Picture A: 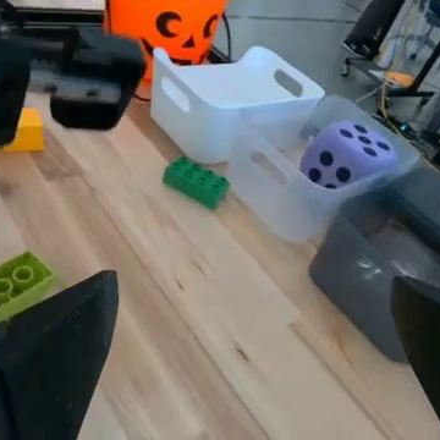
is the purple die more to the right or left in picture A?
right

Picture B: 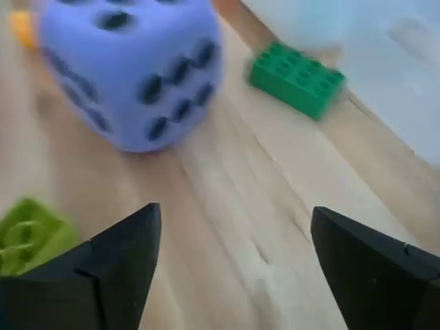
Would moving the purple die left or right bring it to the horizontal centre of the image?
right

